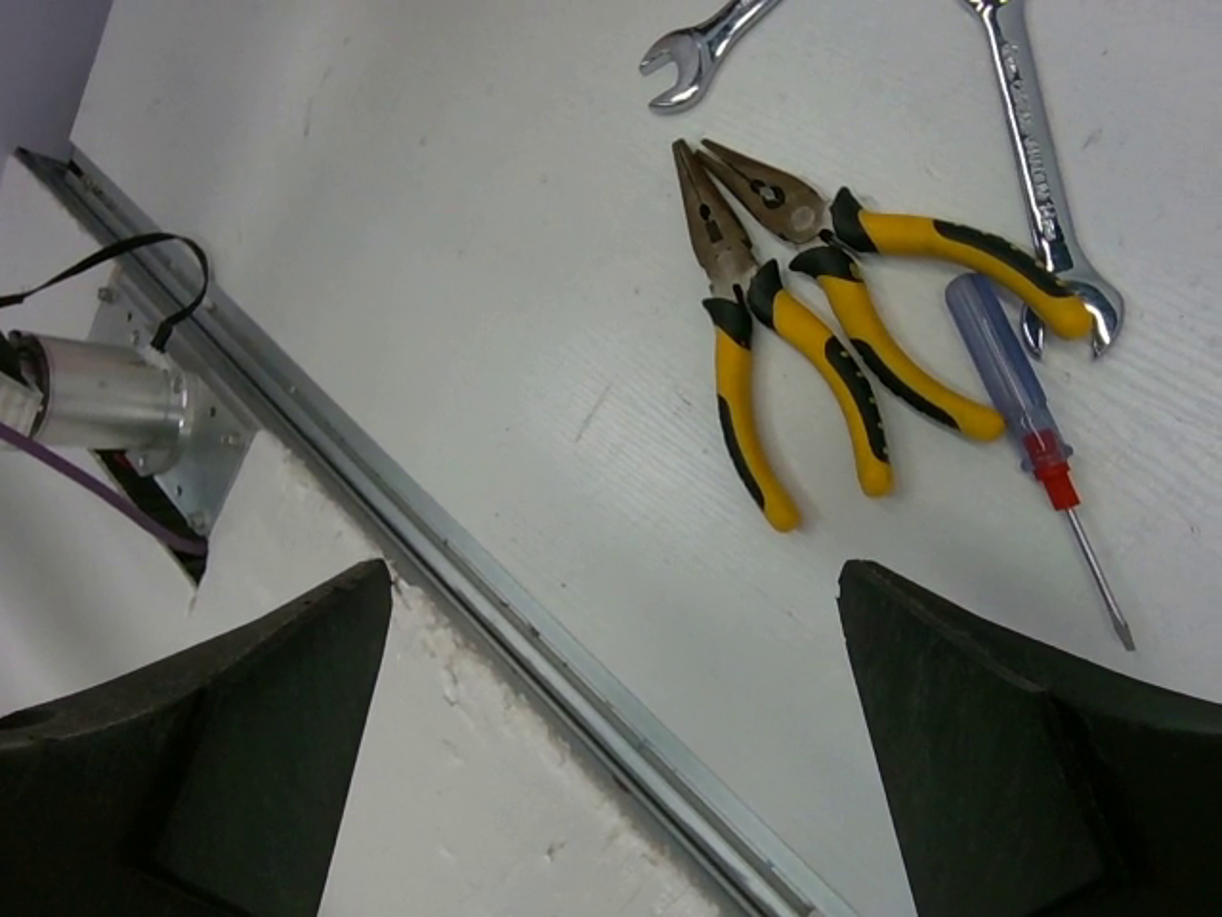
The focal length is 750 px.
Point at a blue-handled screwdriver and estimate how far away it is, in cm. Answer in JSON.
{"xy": [1016, 392], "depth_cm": 24.1}
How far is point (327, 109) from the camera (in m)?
0.427
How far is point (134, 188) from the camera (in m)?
0.529
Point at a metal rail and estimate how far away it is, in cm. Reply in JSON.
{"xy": [222, 344], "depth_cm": 46.9}
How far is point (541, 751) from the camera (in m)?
0.338
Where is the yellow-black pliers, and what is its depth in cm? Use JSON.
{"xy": [718, 237], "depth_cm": 29.4}
